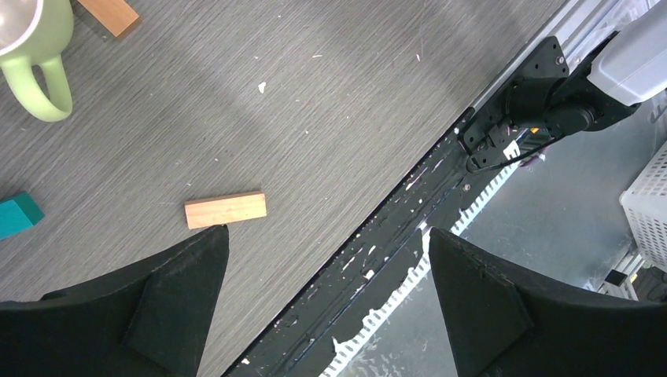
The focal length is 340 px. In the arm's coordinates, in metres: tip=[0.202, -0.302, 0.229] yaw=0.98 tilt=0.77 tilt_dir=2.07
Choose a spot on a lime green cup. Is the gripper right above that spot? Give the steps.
Lime green cup: at (31, 47)
Where the gripper would land: (244, 169)
Gap right in the image ≈ -0.128 m
Gap up in the image ≈ 0.089 m
Image right, in the arm's axes = (cos(yaw), sin(yaw)) = (cos(0.98), sin(0.98)) = (0.557, 0.830)
Image up, in the arm's axes = (-sin(yaw), cos(yaw)) = (-0.830, 0.557)
Move = gap right × image right + gap up × image up = -0.128 × (0.557, 0.830) + 0.089 × (-0.830, 0.557) = (-0.145, -0.057) m
Goal = tip + move = (0.202, -0.302) + (-0.145, -0.057) = (0.057, -0.359) m
Length of the move = √((-0.145)² + (-0.057)²) = 0.156 m
Lined up (within 0.02 m)? 0.156 ≥ 0.02, so no
